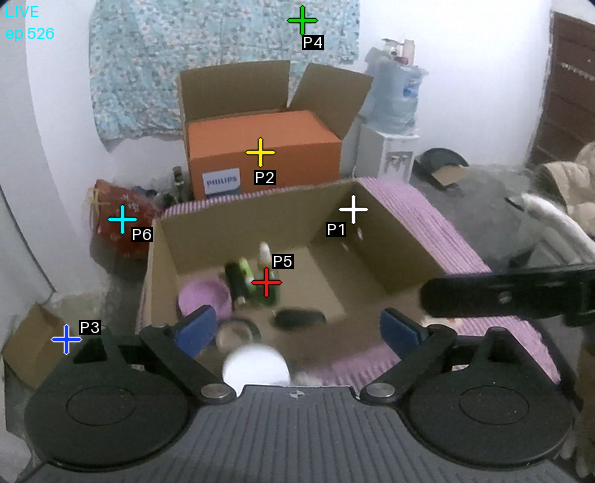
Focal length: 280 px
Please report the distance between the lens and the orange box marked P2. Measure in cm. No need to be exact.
66 cm
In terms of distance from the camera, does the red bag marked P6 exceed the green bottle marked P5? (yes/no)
yes
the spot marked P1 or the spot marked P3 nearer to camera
the spot marked P1
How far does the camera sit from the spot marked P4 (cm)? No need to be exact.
100 cm
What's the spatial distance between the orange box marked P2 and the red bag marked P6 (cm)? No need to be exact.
56 cm
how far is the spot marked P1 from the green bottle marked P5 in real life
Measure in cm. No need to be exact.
19 cm
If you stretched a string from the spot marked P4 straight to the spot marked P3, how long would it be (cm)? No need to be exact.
164 cm
